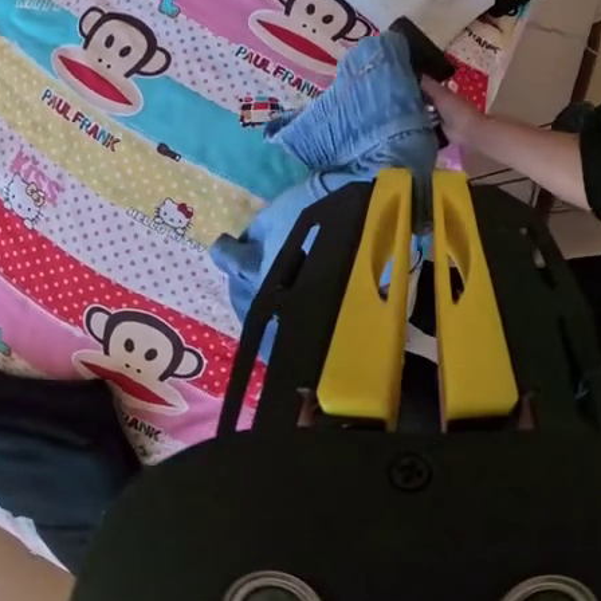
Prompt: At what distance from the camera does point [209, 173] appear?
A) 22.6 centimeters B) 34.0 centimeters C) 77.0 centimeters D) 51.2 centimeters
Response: D) 51.2 centimeters

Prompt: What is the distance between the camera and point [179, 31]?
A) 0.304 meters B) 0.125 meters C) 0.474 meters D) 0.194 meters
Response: C) 0.474 meters

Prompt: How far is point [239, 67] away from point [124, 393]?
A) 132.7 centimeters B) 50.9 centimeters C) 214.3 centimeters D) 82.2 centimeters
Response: B) 50.9 centimeters

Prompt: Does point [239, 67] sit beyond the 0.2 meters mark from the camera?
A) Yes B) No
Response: A) Yes

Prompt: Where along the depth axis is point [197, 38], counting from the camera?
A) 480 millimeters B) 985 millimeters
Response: A) 480 millimeters

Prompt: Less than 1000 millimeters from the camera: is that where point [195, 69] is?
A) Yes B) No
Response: A) Yes

